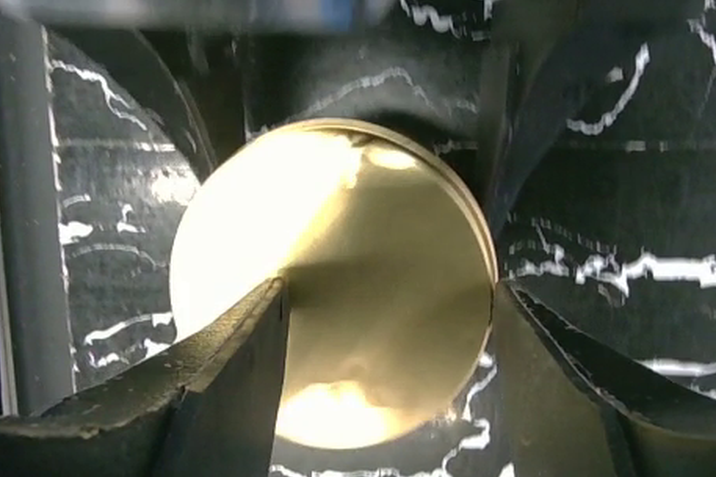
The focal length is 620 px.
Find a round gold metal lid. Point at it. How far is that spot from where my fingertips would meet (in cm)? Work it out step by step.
Where the fingertips would meet: pixel (388, 294), depth ≈ 14.9 cm
Round gold metal lid: pixel (332, 206), depth ≈ 15.0 cm
Ahead = object depth − fingertip depth = 15.0 − 14.9 = 0.1 cm
Right of the fingertips ≈ -1.4 cm
Down from the fingertips ≈ -2.1 cm
Straight-line distance = √(ahead² + right² + down²) = √(0.1² + (-1.4)² + (-2.1)²) = 2.5 cm
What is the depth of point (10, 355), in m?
0.249
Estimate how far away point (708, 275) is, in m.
0.210
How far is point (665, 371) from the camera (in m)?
0.215
